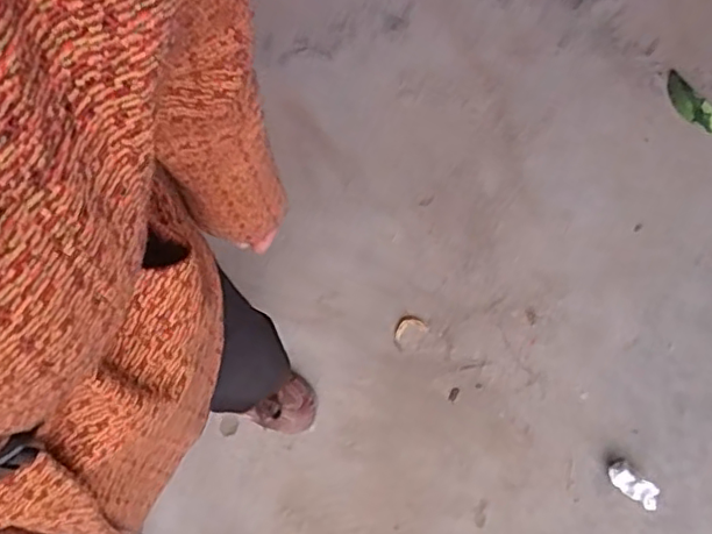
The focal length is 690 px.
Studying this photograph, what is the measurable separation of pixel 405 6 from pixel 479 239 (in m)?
0.526

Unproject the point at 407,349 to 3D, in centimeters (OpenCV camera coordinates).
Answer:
(9.1, 14.4, 119.7)

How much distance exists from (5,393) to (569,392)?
105.5cm

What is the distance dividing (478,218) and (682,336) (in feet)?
1.360

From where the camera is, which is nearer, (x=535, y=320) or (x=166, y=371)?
(x=166, y=371)

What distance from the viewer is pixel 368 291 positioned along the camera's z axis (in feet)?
4.047

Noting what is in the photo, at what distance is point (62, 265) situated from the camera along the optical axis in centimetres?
24.0

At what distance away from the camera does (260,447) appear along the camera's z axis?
1.169 m

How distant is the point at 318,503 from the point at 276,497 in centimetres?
7.0

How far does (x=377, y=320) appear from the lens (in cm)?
121.4

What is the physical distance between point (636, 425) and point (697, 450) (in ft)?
0.339

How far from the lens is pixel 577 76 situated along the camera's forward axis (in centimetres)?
134.0

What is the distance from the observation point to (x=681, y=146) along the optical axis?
1.296 meters

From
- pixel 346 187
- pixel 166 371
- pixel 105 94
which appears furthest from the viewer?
pixel 346 187

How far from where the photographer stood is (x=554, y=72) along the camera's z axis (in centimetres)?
135.4

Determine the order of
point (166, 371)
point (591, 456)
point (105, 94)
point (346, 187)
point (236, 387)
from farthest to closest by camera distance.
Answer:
1. point (346, 187)
2. point (591, 456)
3. point (236, 387)
4. point (166, 371)
5. point (105, 94)

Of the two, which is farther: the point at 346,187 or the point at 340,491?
the point at 346,187

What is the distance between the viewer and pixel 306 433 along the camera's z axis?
3.839 ft

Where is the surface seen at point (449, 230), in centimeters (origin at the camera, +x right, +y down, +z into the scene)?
(17.4, -6.7, 126.7)

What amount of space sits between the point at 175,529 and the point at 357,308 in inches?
18.44

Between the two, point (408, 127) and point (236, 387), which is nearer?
point (236, 387)

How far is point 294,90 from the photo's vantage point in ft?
4.477

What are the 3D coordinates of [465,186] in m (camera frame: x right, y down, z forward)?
(0.208, -0.151, 1.287)
